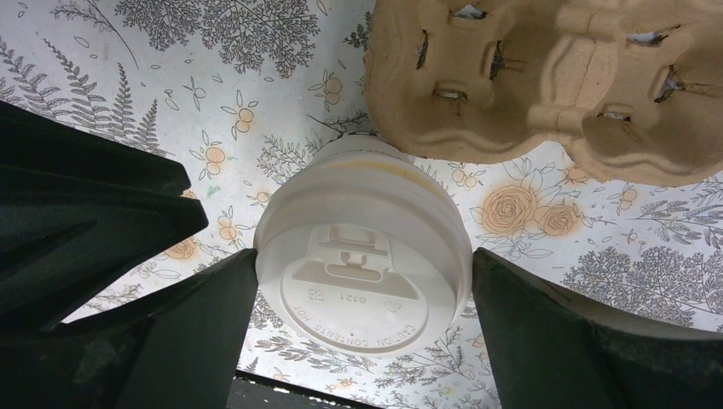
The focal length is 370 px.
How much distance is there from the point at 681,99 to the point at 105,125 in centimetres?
36.6

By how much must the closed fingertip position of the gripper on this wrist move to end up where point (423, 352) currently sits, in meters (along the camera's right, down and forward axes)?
(0.054, 0.112, 0.184)

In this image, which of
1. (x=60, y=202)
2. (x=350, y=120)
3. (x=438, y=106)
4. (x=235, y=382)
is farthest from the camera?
(x=235, y=382)

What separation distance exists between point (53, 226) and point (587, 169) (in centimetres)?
23.7

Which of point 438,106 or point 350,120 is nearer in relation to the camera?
point 438,106

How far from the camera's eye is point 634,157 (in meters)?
0.206

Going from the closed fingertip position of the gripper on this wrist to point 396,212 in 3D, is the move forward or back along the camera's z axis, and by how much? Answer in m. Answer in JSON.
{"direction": "back", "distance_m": 0.026}

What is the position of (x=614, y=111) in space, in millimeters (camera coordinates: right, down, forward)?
(159, -62, 233)

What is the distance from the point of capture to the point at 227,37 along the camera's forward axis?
0.731 feet

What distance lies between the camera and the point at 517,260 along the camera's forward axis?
292mm

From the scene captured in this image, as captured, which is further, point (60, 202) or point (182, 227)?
point (182, 227)

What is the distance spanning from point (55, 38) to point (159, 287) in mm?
187

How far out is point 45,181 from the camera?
0.093m

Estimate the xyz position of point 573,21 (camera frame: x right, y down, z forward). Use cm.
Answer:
(10.3, -9.3, 18.1)

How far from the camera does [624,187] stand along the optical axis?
26.6 cm

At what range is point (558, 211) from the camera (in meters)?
0.274

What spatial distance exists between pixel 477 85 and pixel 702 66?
0.417 feet

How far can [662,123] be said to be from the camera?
0.232m

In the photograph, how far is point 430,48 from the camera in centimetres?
21.8

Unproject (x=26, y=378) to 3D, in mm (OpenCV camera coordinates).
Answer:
(-47, 24, 51)

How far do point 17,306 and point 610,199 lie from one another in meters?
0.329

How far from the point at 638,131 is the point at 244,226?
0.891 ft

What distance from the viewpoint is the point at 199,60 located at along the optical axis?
0.228 m

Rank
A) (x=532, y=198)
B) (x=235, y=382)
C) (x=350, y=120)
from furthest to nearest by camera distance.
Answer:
(x=235, y=382), (x=532, y=198), (x=350, y=120)

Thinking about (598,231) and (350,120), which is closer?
(350,120)

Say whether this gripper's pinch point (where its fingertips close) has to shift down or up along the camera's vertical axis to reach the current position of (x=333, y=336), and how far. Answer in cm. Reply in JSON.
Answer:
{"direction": "down", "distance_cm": 3.4}

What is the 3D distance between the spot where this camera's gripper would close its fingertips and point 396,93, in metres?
0.095
